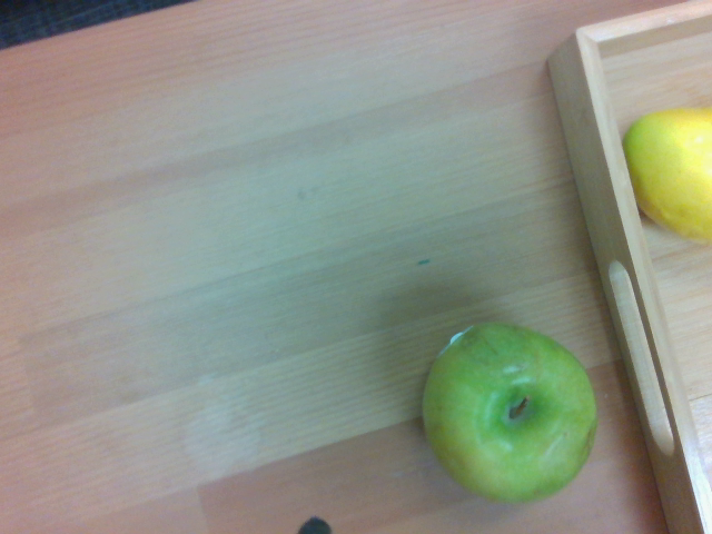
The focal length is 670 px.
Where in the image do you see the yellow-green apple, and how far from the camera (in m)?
(510, 412), 0.246 m

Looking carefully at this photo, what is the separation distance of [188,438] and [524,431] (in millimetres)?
139

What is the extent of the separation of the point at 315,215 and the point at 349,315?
0.046 metres

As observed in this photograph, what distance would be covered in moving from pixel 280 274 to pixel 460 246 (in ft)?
0.262

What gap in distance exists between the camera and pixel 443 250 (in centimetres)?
29.8

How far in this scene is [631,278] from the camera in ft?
0.892

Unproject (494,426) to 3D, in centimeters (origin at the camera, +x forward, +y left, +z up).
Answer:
(24.3, -4.9, -6.0)

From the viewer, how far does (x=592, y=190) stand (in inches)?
11.29

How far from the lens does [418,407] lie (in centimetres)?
29.5

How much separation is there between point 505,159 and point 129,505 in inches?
8.62

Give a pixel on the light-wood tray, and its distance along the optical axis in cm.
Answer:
(623, 302), 28.6 cm

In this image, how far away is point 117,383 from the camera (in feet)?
0.937

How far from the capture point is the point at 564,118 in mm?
298

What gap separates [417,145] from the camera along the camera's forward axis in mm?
299

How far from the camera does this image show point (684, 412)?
0.861 ft

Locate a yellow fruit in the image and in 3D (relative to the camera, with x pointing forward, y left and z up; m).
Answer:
[672,170], at (0.273, -0.126, 0.036)

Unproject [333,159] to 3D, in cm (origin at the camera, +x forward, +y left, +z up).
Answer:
(29.6, 1.1, 4.4)
